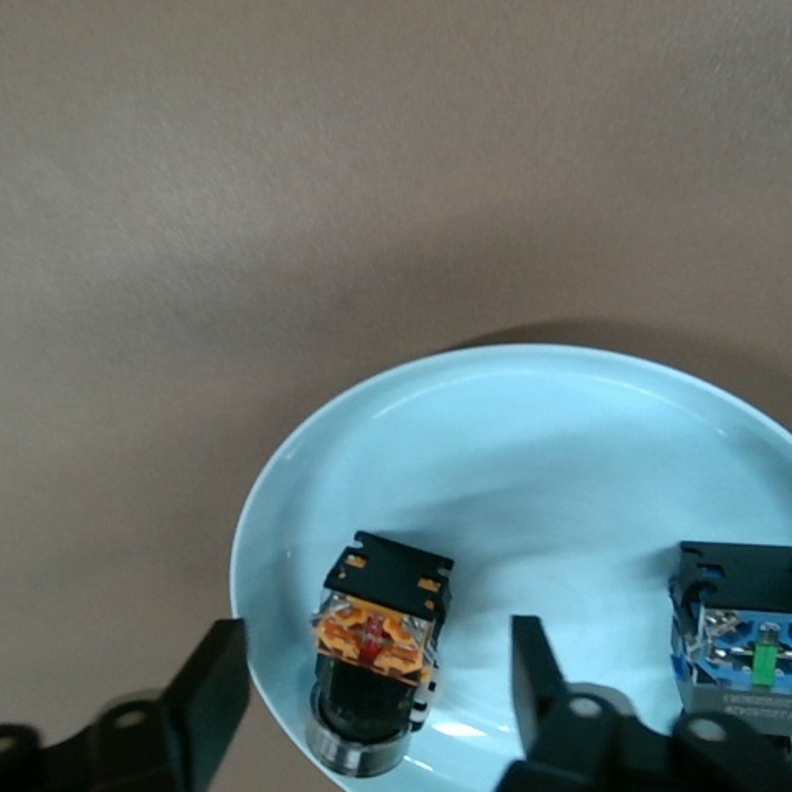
the orange switch at pixel [375, 654] alignment move from the gripper's centerline (cm; count right and down as positive): [0, 1]
